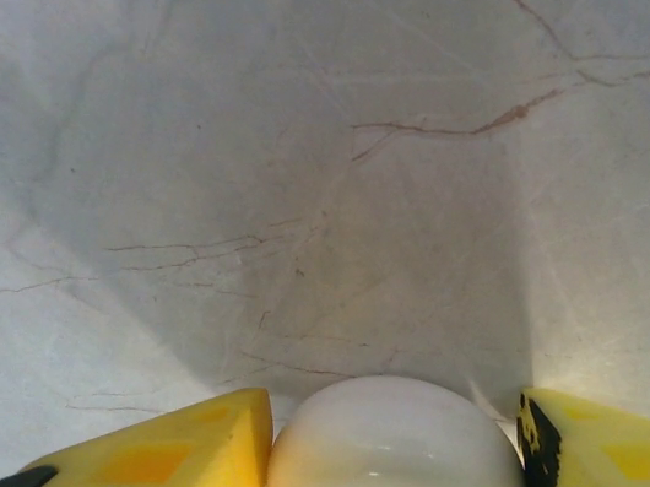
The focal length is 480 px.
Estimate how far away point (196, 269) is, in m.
0.09
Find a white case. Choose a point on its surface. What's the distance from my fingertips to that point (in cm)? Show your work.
Where the fingertips would meet: pixel (394, 412), depth ≈ 9.3 cm
White case: pixel (393, 469), depth ≈ 7.7 cm
Ahead = object depth − fingertip depth = 7.7 − 9.3 = -1.6 cm
Right of the fingertips ≈ 0.0 cm
Down from the fingertips ≈ 0.3 cm
Total distance = √(ahead² + right² + down²) = √((-1.6)² + 0.0² + 0.3²) = 1.6 cm
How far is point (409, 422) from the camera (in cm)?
7.9
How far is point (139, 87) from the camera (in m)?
0.07
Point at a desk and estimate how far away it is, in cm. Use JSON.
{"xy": [393, 118], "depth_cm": 7.1}
